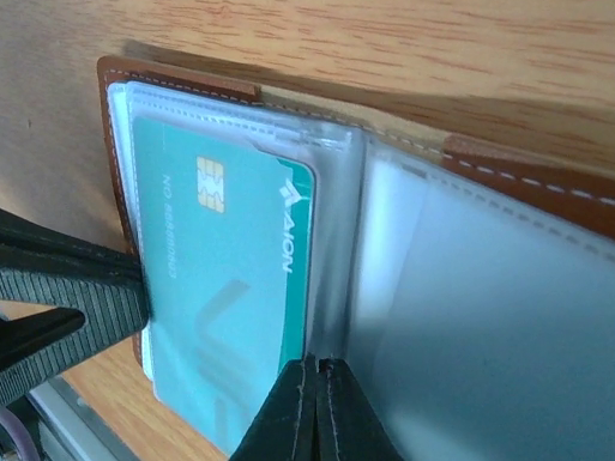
- the spot at (320,66) z distance from camera: 0.088 meters
- viewer distance to the spot at (546,122): 0.066 meters
- more distant: the spot at (580,266) or the spot at (291,98): the spot at (291,98)
